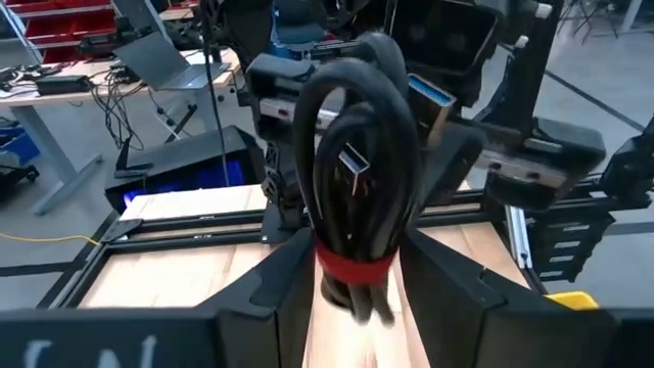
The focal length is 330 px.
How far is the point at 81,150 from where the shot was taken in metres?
2.813

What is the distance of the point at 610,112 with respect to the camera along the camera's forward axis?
2.513 m

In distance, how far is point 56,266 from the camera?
185.1 cm

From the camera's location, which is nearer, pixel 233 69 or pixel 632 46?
pixel 233 69

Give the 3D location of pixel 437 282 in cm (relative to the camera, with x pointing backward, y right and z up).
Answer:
(-7.6, 2.5, -2.2)

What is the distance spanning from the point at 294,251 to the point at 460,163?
112 millimetres

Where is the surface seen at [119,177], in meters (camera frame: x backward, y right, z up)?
(-1.188, -0.762, 0.035)

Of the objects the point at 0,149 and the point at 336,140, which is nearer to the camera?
the point at 336,140

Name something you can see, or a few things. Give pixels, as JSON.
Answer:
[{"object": "coiled black USB cable", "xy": [352, 153]}, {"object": "red band", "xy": [352, 268]}]

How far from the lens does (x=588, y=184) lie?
63.9 centimetres

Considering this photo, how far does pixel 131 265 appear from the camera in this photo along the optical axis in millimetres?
612

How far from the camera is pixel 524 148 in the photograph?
175 mm

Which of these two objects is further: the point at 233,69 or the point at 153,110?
the point at 153,110

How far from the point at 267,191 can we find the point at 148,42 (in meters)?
1.655

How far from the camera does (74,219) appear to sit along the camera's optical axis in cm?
219.0

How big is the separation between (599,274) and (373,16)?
5.355ft

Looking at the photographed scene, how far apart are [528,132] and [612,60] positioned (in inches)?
172.24

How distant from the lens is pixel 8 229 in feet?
7.078
